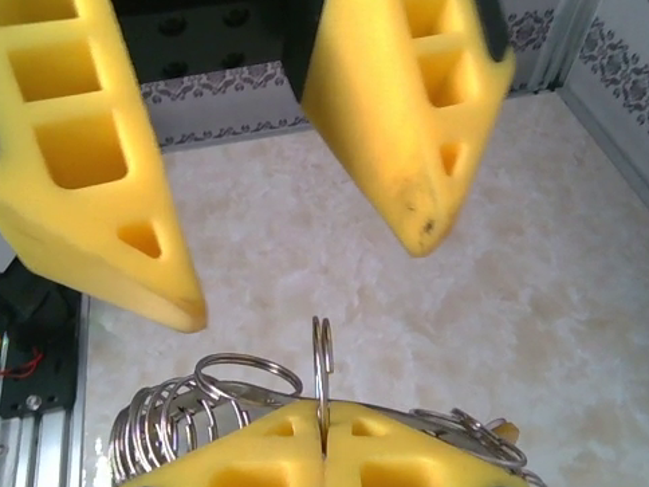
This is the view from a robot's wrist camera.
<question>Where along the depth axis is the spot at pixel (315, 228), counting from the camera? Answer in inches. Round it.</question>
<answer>26 inches</answer>
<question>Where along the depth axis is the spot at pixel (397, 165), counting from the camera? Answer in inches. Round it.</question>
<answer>4 inches</answer>
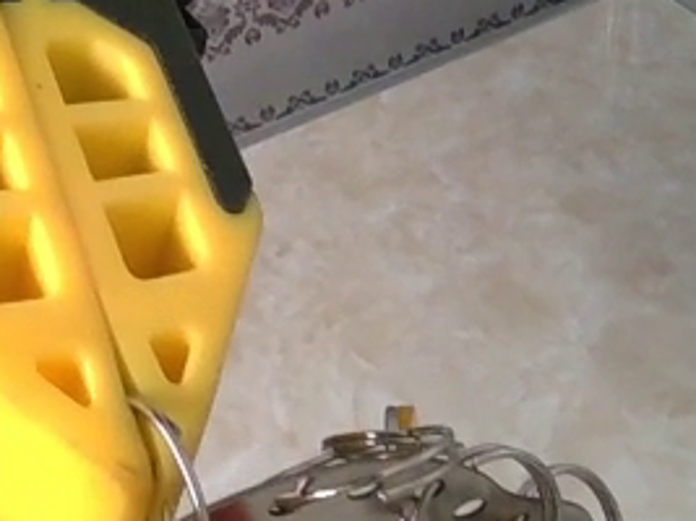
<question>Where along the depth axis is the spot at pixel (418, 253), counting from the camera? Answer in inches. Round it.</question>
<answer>27 inches</answer>
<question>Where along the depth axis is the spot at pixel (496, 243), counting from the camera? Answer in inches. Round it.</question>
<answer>27 inches</answer>
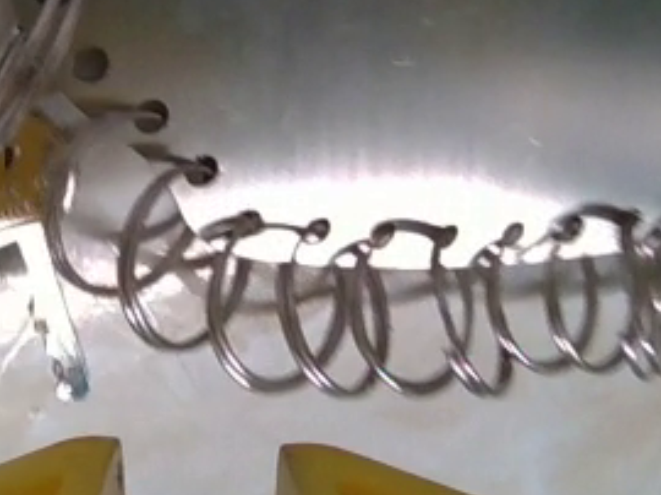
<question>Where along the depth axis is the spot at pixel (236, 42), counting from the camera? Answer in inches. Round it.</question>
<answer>4 inches</answer>
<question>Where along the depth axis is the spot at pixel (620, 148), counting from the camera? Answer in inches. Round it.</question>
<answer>6 inches</answer>
